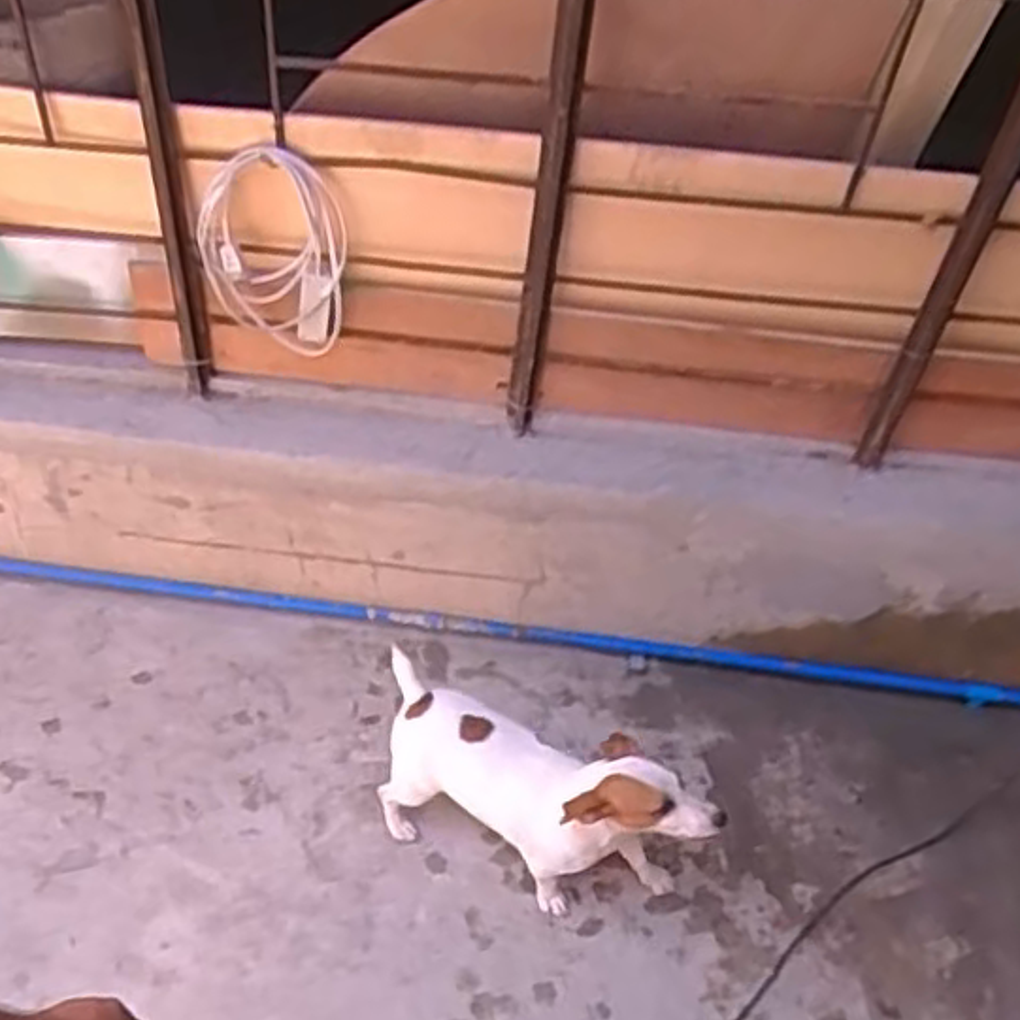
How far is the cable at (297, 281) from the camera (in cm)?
157.6
